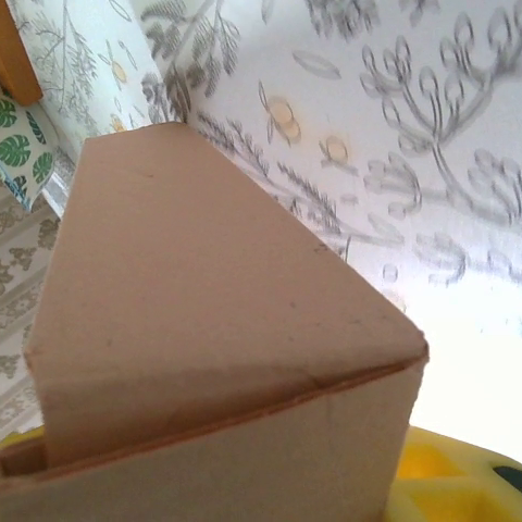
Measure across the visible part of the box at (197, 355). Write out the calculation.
Physical size ~ 5.1 cm
Edges: (39, 307), (408, 420)
Apparent size = sqrt((408 - 39)**2 + (420 - 307)**2) = 386 px
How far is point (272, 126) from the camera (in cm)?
12.9
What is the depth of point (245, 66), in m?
0.121
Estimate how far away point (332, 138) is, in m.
0.112
